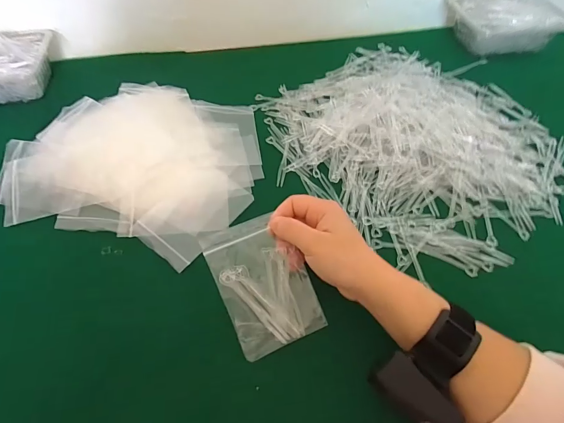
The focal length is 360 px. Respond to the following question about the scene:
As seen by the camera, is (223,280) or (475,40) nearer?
(223,280)

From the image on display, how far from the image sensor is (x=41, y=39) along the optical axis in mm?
540

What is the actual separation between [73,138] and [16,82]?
15.6 cm

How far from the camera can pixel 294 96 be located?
0.536m

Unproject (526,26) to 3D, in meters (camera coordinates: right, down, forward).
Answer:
(0.391, -0.295, 0.549)

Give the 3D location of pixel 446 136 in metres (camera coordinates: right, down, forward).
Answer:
(0.215, -0.097, 0.453)

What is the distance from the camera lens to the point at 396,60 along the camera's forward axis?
1.899 ft

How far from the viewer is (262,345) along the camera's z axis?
327mm

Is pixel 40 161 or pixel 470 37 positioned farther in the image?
pixel 470 37

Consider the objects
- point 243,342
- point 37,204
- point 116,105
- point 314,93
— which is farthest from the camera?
point 314,93

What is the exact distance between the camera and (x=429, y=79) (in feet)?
1.697

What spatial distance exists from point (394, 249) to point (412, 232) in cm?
3.0

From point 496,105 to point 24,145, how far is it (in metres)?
0.646

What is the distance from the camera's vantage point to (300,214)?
337 mm

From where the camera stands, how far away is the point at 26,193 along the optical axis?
1.400ft

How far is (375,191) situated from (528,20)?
0.410 meters

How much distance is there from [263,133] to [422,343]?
0.334 meters

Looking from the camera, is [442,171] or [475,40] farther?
[475,40]

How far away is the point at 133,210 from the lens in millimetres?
414

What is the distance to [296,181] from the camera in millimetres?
446

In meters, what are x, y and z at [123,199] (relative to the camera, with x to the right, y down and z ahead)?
(-0.180, -0.013, 0.418)

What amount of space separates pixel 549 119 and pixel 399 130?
326 mm

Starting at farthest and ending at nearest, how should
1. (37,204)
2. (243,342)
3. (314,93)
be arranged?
(314,93)
(37,204)
(243,342)
